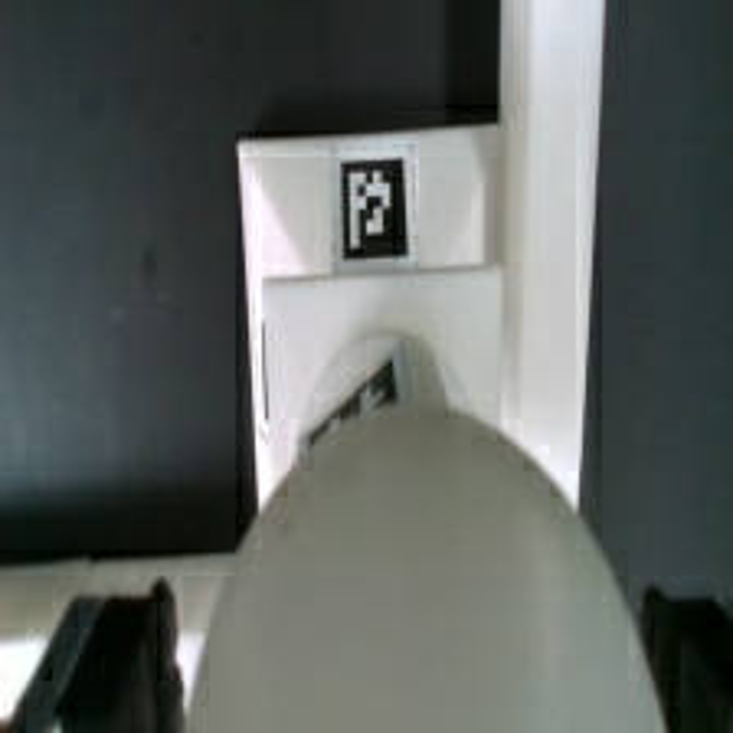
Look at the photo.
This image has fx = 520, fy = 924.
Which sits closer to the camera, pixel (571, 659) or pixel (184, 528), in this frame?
pixel (571, 659)

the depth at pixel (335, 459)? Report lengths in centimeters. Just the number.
6.7

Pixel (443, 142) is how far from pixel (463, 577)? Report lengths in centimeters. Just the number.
12.4

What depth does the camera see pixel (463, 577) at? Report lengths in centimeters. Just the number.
6.1

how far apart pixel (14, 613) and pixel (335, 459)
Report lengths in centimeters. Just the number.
17.2

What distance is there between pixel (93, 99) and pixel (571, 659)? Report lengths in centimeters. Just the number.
17.7

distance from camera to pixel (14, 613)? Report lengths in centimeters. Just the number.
18.2

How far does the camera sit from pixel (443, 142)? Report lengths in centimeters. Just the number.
17.2

